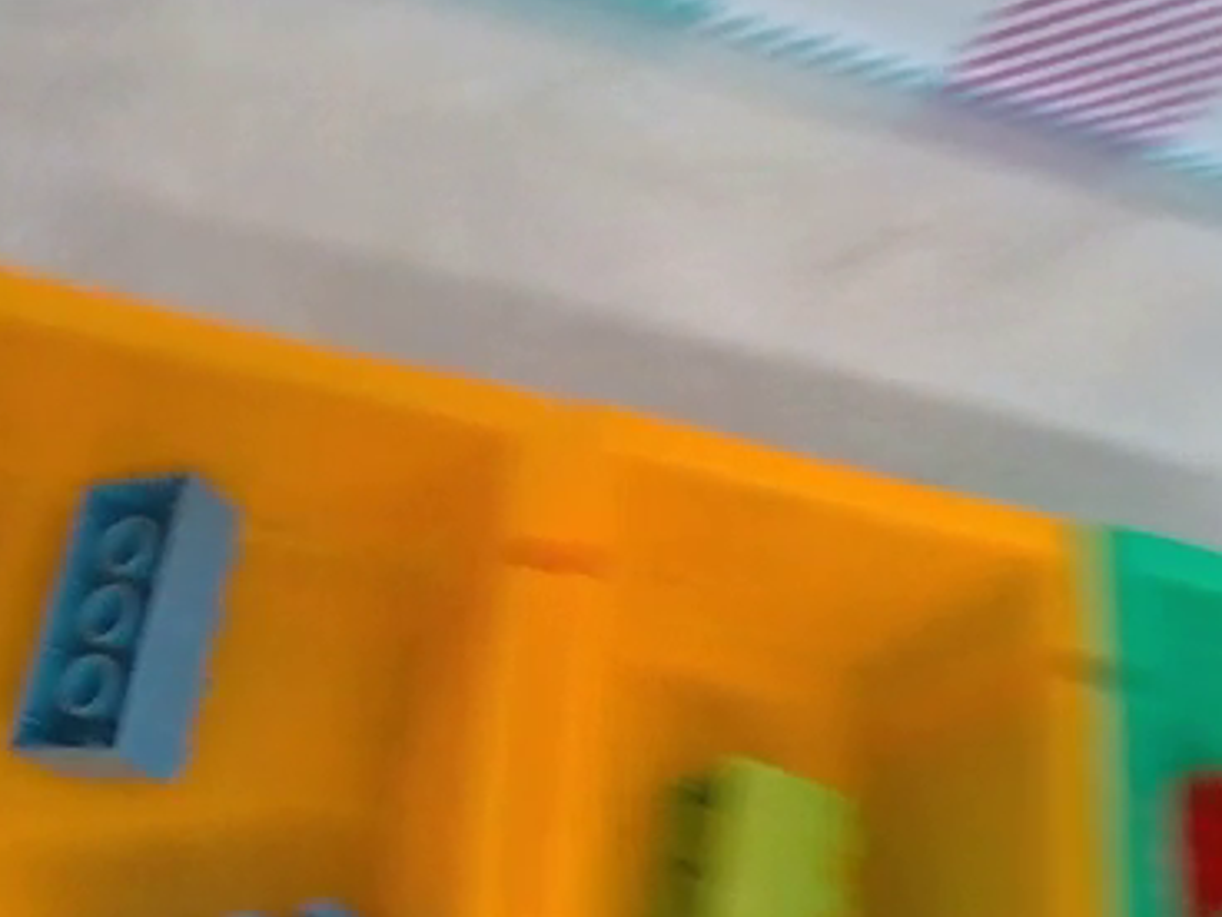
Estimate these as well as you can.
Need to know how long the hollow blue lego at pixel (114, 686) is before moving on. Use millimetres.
63
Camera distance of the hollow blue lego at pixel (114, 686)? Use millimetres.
261
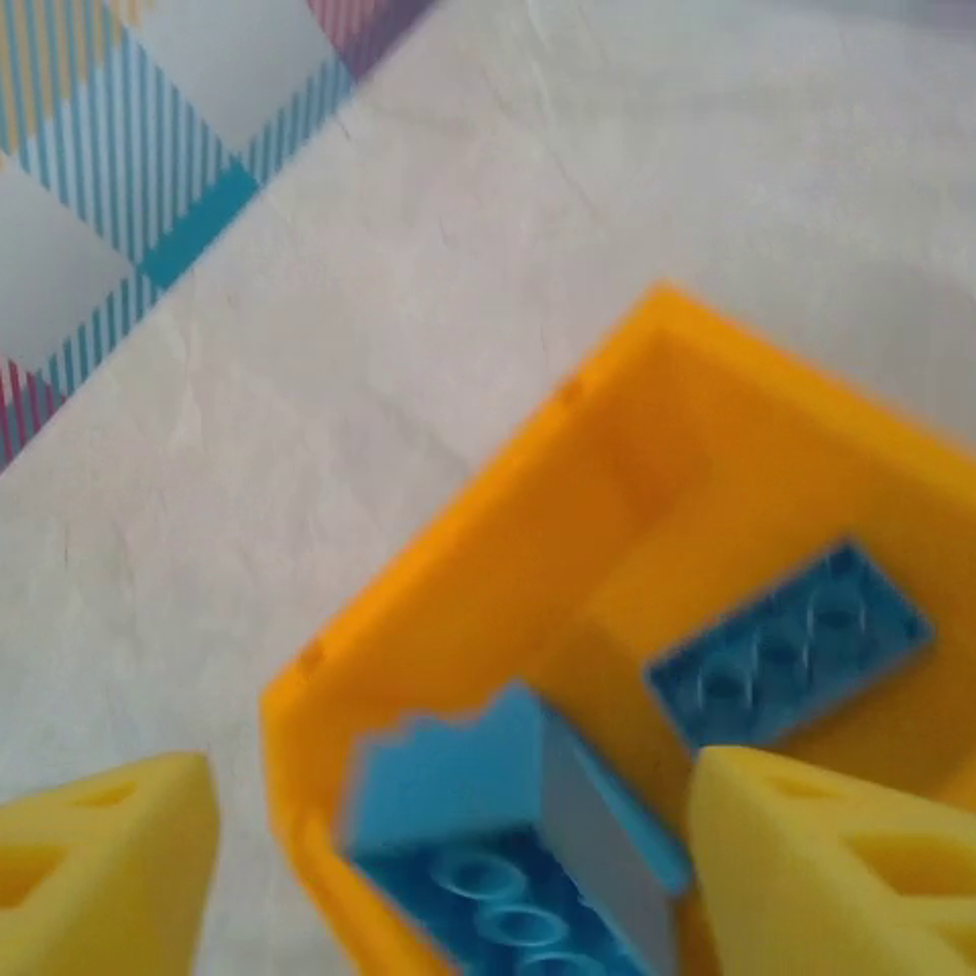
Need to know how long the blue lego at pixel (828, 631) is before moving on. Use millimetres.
62
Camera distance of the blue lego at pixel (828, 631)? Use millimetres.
193
